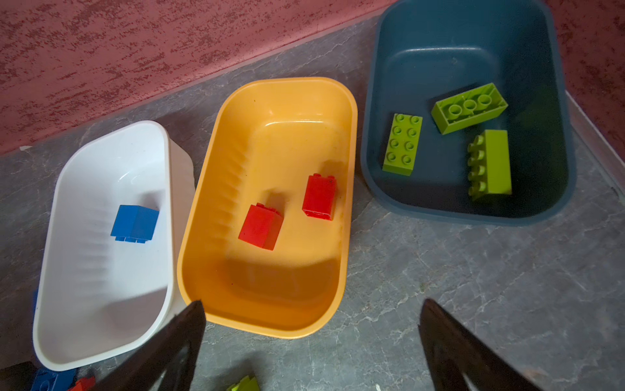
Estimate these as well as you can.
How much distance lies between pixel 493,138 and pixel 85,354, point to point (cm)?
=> 45.8 cm
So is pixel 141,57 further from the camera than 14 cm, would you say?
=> yes
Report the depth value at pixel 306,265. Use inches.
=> 9.9 in
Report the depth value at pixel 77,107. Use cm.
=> 40.9 cm
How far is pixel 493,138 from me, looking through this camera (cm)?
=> 21.9 cm
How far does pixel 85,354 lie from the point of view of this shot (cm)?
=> 22.0 cm
